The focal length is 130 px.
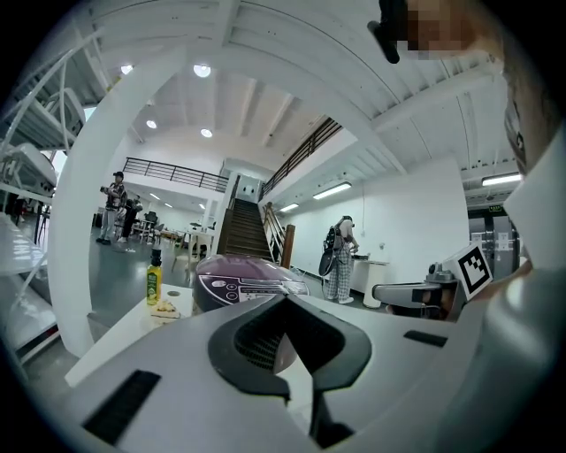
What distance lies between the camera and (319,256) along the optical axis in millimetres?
3748

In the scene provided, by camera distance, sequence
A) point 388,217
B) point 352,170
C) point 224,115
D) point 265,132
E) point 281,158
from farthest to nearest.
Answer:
point 281,158, point 265,132, point 224,115, point 352,170, point 388,217

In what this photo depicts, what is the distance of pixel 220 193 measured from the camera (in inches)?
238.68

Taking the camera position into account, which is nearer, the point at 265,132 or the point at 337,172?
the point at 337,172

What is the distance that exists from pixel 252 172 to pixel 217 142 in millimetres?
2580

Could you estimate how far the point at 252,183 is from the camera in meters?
8.100

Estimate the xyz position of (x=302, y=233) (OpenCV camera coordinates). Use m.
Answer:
(0.702, 0.145, 4.804)

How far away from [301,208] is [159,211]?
729.4cm

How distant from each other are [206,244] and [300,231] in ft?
10.937

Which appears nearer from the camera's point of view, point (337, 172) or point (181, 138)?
point (337, 172)

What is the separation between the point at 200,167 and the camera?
19.004ft

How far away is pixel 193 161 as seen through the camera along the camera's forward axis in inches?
219.77

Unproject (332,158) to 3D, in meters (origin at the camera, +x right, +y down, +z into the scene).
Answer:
(0.904, -1.268, 2.158)

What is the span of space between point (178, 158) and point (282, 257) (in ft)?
22.881

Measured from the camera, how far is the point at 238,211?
16.392 feet

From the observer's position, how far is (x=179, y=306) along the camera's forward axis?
39.8cm

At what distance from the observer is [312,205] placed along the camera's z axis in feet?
14.917

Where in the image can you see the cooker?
(242, 281)
